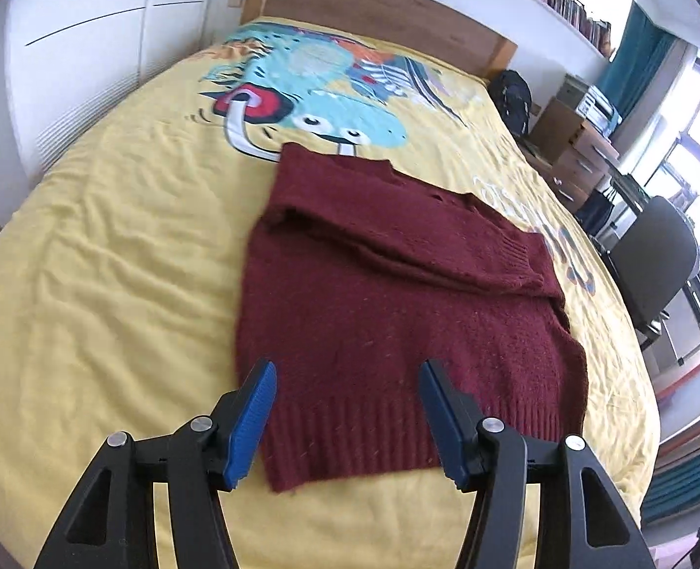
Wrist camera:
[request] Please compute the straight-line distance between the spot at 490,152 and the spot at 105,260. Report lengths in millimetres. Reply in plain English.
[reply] Measured point to point, the spot at 490,152 and the spot at 105,260 are 1070 millimeters apart.
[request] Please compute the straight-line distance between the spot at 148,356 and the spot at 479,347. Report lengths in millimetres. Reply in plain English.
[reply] Measured point to point, the spot at 148,356 and the spot at 479,347 are 368 millimeters apart.
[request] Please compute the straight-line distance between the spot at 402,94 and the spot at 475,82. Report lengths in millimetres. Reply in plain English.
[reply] Measured point to point, the spot at 402,94 and the spot at 475,82 are 783 millimeters apart.
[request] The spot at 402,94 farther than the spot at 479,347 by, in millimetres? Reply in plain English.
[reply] The front-to-back separation from the spot at 479,347 back to the spot at 402,94 is 626 millimeters.
